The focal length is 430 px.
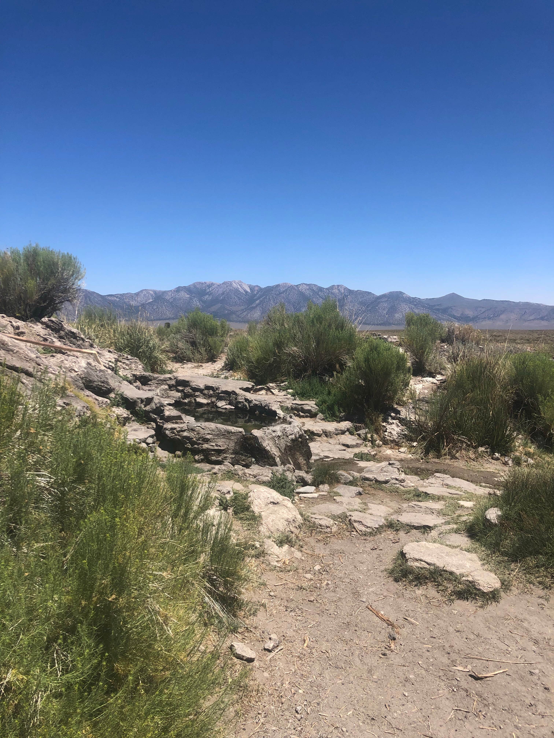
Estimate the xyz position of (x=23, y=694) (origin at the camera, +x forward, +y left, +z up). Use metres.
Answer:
(1.25, 0.74, -0.95)

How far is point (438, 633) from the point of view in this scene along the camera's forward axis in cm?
284

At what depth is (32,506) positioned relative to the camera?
2.10 metres

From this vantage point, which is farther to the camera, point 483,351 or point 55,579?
point 483,351

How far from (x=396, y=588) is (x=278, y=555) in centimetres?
103

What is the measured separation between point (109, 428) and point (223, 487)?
1.83m

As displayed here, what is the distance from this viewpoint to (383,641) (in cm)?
284

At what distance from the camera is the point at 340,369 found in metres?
11.8

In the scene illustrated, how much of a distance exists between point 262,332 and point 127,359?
4.76m

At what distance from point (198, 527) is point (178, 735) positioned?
1.45 meters

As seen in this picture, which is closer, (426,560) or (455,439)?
(426,560)

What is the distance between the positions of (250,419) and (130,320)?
9478 millimetres

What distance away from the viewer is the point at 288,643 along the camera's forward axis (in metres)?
2.80

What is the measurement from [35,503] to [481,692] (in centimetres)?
259

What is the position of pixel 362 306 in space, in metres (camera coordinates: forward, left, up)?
(12.60, -2.52, 1.85)

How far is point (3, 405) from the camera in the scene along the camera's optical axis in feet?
7.31

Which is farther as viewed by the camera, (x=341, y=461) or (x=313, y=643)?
(x=341, y=461)

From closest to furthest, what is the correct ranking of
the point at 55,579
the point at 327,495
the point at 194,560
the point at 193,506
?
1. the point at 55,579
2. the point at 194,560
3. the point at 193,506
4. the point at 327,495

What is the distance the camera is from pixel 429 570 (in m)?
3.45

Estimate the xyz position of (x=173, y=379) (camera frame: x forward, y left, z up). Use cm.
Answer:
(1225, 298, -29)

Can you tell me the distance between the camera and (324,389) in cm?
1084

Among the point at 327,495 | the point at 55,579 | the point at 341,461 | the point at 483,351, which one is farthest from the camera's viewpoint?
the point at 483,351

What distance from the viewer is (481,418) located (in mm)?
7430
